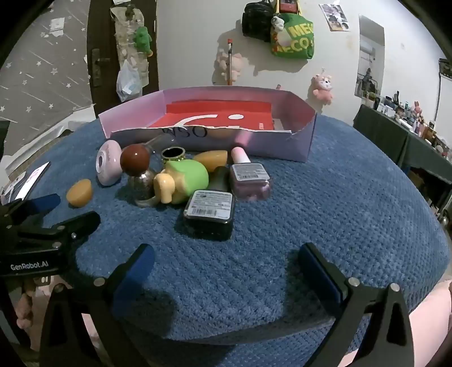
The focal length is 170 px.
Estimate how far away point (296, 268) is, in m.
0.102
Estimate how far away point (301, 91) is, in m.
1.131
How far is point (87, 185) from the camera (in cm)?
14.8
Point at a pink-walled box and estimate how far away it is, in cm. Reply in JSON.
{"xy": [126, 124], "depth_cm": 27.3}
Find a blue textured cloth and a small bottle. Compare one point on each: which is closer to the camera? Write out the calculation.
Blue textured cloth: pixel (240, 289), depth ~ 9.3 cm
Small bottle: pixel (250, 180), depth ~ 14.3 cm
Compare the depths: 9.3 < 14.3
Closer to the camera: blue textured cloth
